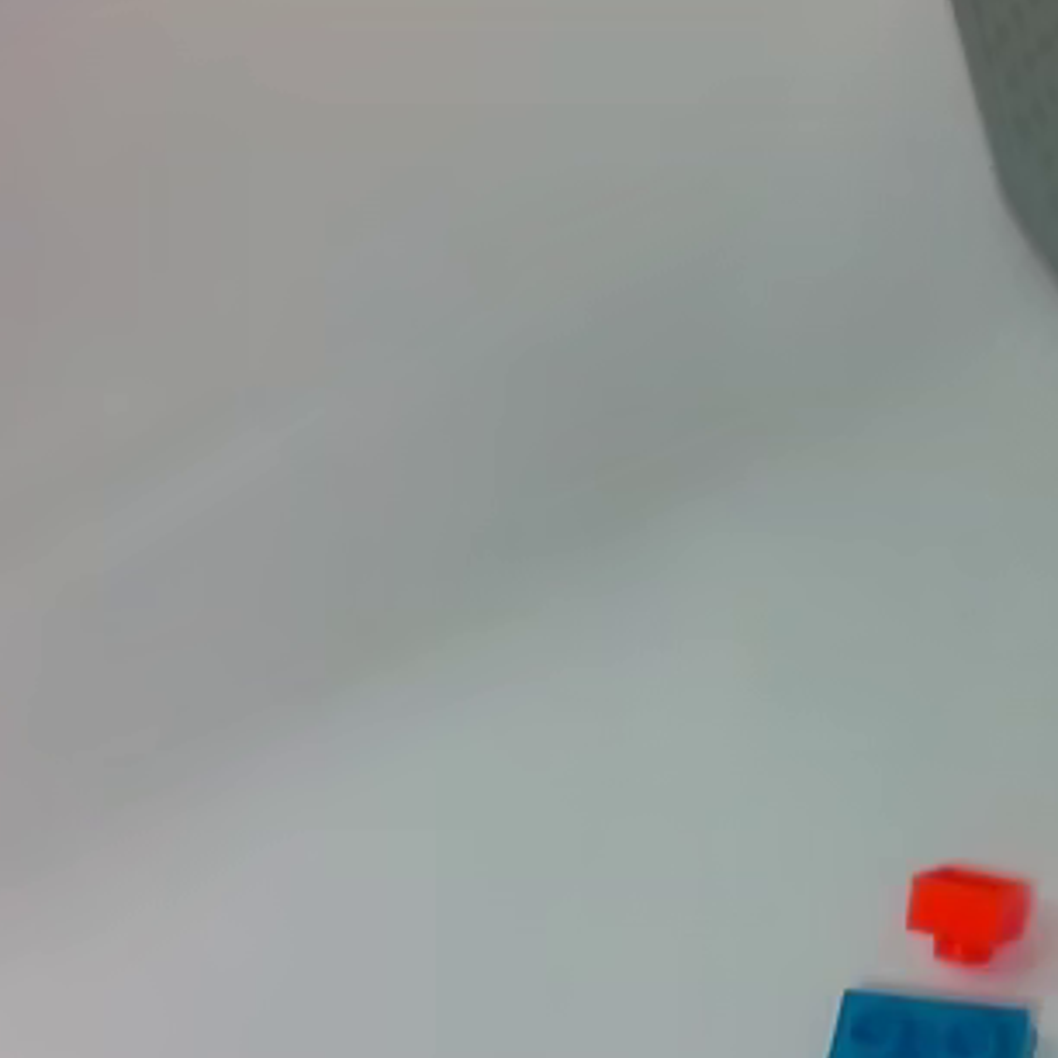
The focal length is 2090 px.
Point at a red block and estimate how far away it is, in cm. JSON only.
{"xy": [969, 911], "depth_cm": 33.8}
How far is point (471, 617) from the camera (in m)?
0.414
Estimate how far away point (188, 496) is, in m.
0.452
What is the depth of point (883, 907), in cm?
35.6
